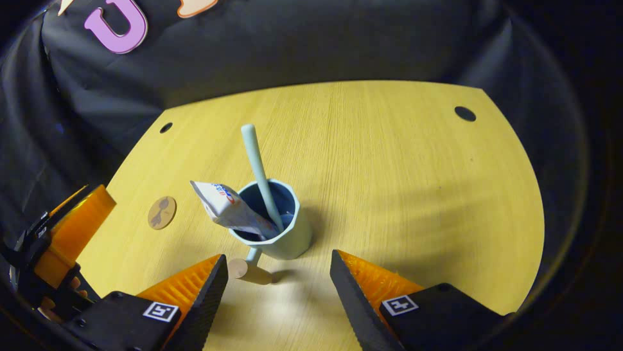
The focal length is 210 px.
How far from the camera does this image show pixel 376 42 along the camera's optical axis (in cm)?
36.5

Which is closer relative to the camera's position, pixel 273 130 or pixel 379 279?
pixel 379 279

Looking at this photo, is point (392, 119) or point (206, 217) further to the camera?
point (392, 119)

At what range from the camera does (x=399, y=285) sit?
3.74 inches

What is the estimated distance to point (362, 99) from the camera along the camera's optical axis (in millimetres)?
442

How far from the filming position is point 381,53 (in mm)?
392

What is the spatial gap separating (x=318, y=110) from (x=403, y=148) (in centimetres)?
21.3

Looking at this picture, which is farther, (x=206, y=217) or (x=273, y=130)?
(x=273, y=130)

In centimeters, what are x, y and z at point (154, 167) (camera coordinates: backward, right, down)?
(-43.2, -41.6, -2.2)

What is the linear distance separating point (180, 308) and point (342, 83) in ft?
1.88

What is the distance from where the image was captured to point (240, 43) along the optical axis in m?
0.39

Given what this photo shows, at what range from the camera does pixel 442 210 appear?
0.26 metres

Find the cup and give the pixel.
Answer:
(277, 231)

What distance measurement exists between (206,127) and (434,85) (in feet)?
2.12

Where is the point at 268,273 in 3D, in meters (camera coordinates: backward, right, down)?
(-0.215, -0.046, 0.132)

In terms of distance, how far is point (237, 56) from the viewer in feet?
1.40

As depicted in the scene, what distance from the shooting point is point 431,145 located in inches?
12.95

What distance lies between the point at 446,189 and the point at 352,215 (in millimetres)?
161
